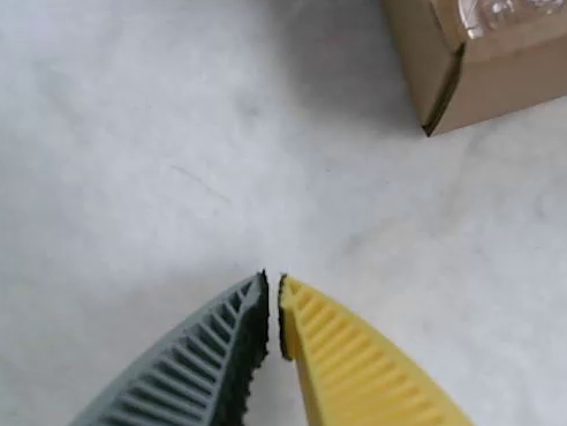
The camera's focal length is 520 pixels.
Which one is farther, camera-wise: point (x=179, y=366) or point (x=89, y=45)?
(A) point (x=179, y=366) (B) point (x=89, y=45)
(B)
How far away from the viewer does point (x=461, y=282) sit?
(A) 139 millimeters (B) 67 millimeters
(A)
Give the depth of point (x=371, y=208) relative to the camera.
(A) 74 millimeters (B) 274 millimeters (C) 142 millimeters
(C)
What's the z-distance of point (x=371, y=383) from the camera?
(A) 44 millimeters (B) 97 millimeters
(B)
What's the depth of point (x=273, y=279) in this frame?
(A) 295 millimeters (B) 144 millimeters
(B)
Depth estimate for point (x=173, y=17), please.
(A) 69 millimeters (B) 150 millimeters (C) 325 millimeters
(B)
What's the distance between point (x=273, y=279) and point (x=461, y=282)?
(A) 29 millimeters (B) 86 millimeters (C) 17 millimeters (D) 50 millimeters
(D)
